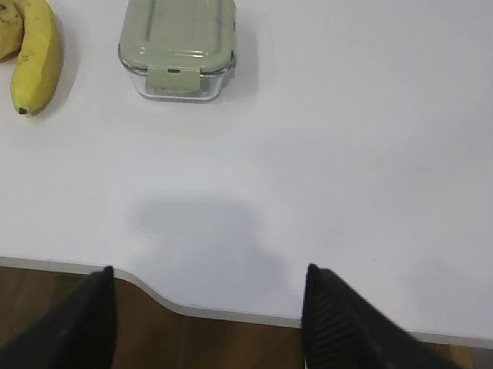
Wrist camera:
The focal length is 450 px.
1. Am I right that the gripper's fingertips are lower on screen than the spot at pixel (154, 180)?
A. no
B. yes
B. yes
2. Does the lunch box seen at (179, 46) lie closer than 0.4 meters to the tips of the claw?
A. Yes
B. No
A. Yes
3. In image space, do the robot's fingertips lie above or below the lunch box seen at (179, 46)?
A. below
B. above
A. below
